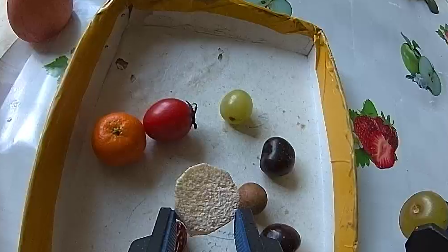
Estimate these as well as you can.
By true physical size, the smaller of the apple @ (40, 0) and the green grape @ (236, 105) is the green grape.
Vertical direction in the photo, the green grape to the apple: up.
Compared with the green grape, the apple sits to the left in the photo.
Which way the apple moves to reach the tomato @ (169, 119), left or right in the image: right.
Vertical direction in the photo, the tomato @ (169, 119) to the apple: up.
